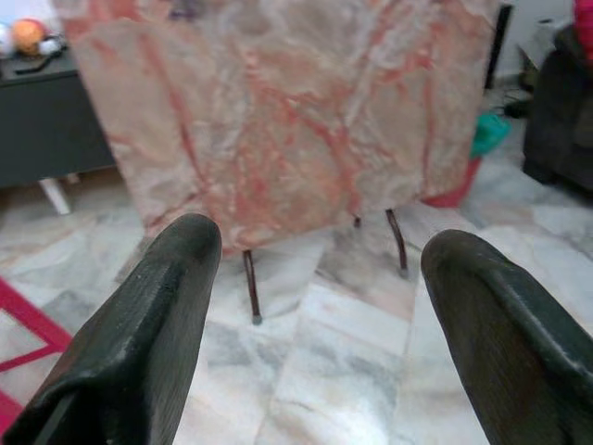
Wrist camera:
How far is the spot at (248, 278) from where the picture was taken in centimetres?
97.8 centimetres
What's the range from the camera to the spot at (548, 311) in centimetres?
6.3 centimetres
ok so the spot at (415, 361) and the spot at (220, 70), which one is further away from the camera in this shot
the spot at (415, 361)
The spot at (346, 369) is less than 44 centimetres from camera, true?
no
What's the range from the camera to the spot at (204, 21) in centimetres?
62.6 centimetres
